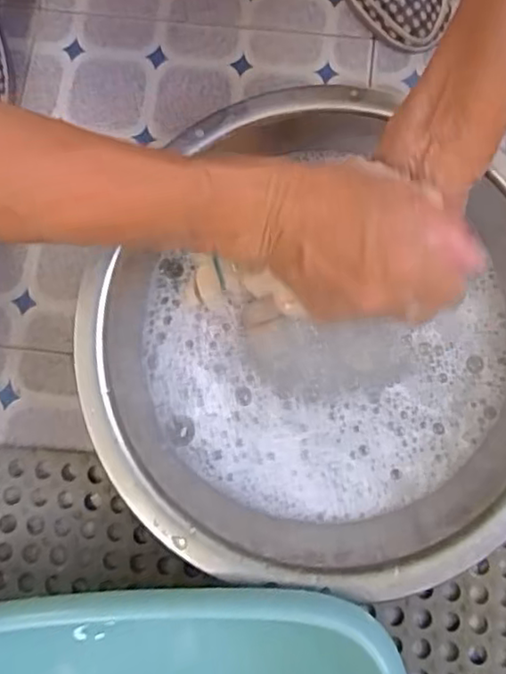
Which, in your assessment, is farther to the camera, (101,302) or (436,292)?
(101,302)

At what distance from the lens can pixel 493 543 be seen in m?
0.387

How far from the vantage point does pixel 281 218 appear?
315 mm

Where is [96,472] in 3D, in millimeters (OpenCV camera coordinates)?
(-117, 99, 507)

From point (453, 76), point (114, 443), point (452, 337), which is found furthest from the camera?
point (452, 337)

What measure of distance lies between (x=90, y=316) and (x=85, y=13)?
0.297 metres

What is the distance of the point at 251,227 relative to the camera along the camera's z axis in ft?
1.043

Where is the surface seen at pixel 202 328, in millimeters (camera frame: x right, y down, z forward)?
(-36, -8, 471)

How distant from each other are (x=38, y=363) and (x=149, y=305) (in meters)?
0.115

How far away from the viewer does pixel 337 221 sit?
30.8 centimetres

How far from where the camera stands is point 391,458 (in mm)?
459

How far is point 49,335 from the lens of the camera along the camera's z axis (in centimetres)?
52.5

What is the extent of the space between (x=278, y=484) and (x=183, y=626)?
0.450 ft

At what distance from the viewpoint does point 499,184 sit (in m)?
0.407

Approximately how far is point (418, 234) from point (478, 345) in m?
0.177

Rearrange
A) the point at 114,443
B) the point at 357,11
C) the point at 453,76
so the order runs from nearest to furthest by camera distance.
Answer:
the point at 453,76 → the point at 114,443 → the point at 357,11

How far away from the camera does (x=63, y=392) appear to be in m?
0.518

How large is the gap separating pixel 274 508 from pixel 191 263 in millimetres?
187

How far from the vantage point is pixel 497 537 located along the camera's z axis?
0.387 metres

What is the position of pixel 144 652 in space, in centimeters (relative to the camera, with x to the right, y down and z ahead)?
(-7.7, 22.7, 50.5)

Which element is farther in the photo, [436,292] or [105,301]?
[105,301]

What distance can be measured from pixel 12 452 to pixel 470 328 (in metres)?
0.362

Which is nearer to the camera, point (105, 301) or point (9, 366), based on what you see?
point (105, 301)
